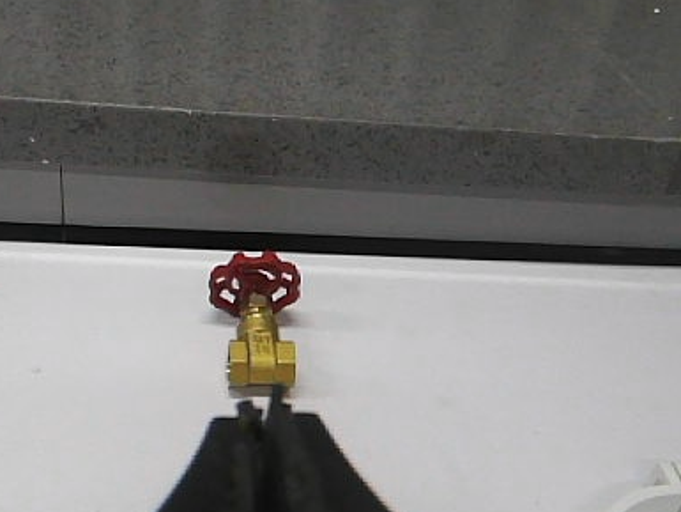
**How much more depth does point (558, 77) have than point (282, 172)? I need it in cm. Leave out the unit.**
8.8

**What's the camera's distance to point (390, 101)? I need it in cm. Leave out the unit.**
53.6

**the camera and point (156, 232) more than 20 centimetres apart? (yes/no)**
yes

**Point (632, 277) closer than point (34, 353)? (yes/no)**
no

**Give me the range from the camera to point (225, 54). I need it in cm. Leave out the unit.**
56.6

